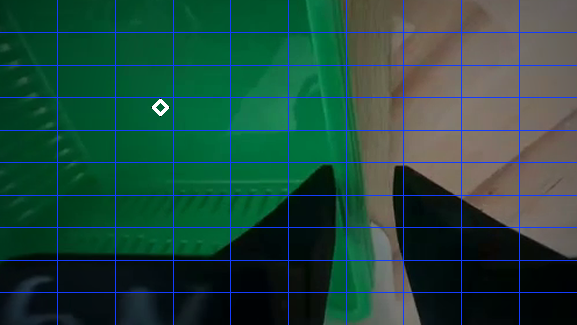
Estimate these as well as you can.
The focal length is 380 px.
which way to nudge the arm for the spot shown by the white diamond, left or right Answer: left
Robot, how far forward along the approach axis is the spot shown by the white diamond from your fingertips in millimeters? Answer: approximately 84 millimeters
